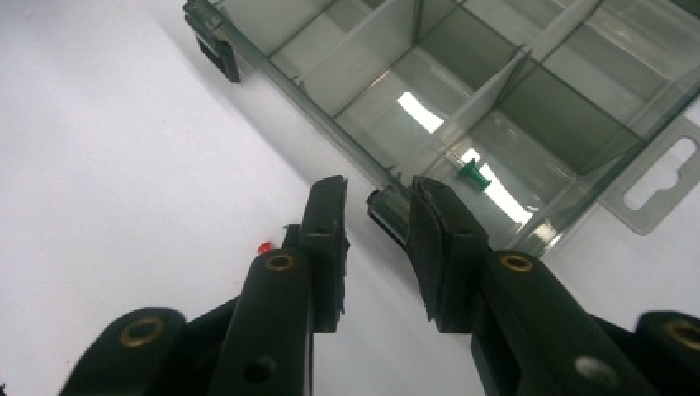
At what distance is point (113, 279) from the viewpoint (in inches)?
6.35

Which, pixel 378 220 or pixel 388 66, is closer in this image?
pixel 378 220

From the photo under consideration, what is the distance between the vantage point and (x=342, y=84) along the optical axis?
0.151 m

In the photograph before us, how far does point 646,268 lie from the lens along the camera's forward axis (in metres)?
0.139

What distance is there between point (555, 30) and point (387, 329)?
0.429 feet

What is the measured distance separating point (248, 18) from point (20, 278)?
6.25 inches

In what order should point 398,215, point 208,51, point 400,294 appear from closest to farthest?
point 398,215 < point 400,294 < point 208,51

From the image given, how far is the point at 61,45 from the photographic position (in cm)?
19.4

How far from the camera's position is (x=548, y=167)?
152 mm

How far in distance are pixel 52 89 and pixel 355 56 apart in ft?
0.546

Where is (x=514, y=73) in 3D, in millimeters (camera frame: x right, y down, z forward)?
(59, -45, 128)

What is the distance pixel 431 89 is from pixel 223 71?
0.098m

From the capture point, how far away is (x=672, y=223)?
14.2 cm

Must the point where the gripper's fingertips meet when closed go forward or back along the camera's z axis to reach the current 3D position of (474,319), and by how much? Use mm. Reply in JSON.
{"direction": "back", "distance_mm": 43}

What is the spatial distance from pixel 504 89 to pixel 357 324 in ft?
0.361

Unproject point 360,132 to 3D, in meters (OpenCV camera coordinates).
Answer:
(0.005, -0.030, 0.164)

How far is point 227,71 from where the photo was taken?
6.51 inches

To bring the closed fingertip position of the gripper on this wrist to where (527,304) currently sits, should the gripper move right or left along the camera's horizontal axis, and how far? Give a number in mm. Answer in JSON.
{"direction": "right", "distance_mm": 19}

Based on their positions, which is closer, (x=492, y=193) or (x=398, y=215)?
(x=398, y=215)

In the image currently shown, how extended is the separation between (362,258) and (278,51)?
10.9cm

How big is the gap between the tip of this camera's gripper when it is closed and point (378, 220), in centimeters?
2.8

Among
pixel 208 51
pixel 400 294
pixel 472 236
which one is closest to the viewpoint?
pixel 472 236

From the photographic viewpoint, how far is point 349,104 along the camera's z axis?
16.7cm

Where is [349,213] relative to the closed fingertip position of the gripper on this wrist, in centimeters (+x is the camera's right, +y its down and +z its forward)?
(-0.9, 0.0, 4.4)

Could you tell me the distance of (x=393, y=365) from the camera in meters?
0.141

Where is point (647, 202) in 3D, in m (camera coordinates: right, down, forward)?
(0.094, 0.001, 0.112)

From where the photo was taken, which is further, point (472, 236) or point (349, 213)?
point (349, 213)
